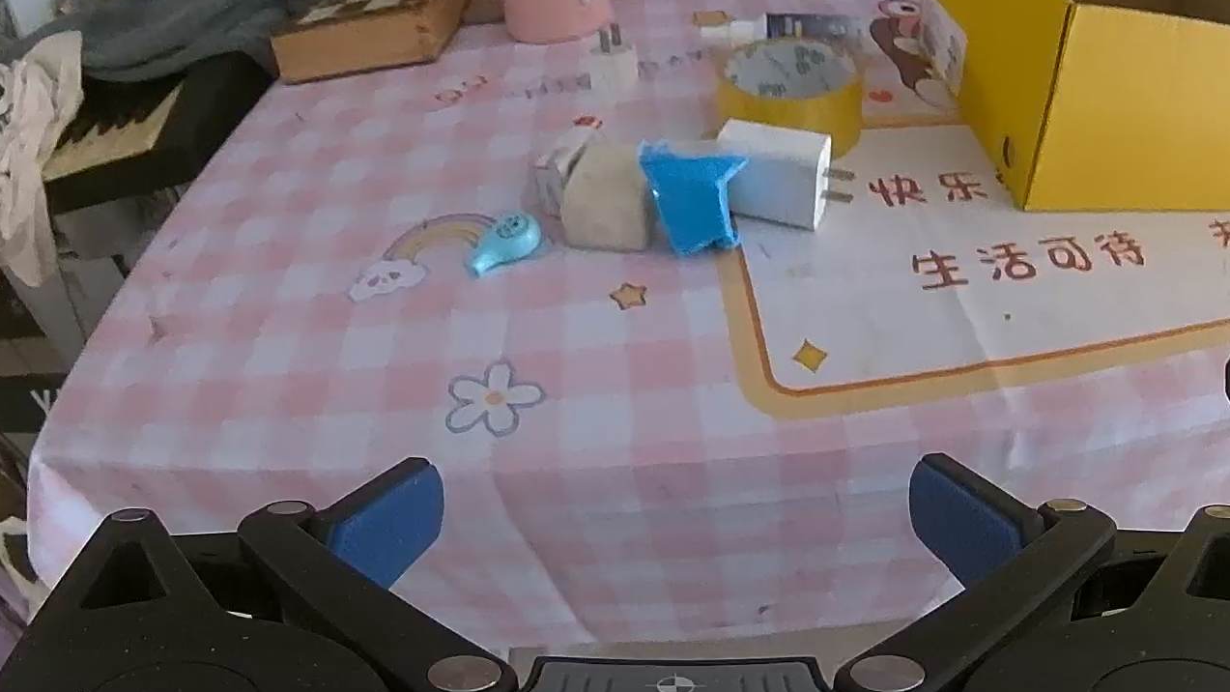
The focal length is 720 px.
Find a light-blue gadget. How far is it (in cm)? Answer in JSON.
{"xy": [503, 243], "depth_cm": 33.7}
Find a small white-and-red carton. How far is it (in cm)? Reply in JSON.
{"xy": [560, 166], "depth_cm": 34.9}
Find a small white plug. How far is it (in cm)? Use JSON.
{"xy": [608, 67], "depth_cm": 45.4}
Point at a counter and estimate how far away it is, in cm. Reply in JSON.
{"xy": [579, 423], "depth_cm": 27.1}
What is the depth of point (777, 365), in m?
0.29
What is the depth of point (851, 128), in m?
0.39
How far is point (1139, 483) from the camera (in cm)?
27.6
